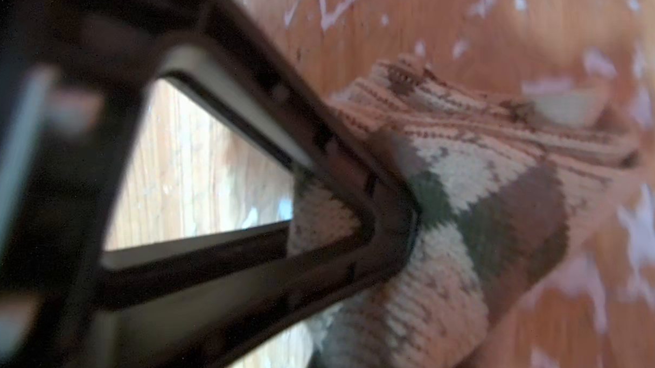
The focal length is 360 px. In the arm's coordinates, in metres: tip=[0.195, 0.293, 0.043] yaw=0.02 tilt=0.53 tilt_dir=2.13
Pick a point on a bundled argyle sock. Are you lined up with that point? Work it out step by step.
Bundled argyle sock: pixel (516, 170)
Spot straight below the gripper: (372, 341)
Gap right in the picture ≈ 0.035 m
Gap up in the picture ≈ 0.043 m
Picture right, in the arm's axes = (cos(yaw), sin(yaw)) = (cos(0.02), sin(0.02)) = (1.000, 0.020)
Picture up, in the arm's axes = (-sin(yaw), cos(yaw)) = (-0.020, 1.000)
Move = gap right · picture right + gap up · picture up = 0.035 · (1.000, 0.020) + 0.043 · (-0.020, 1.000) = (0.034, 0.044) m
Goal = tip + move = (0.195, 0.293) + (0.034, 0.044) = (0.229, 0.337) m
Distance to move = √(0.034² + 0.044²) = 0.056 m
Lined up (within 0.02 m)? 0.056 ≥ 0.02, so no
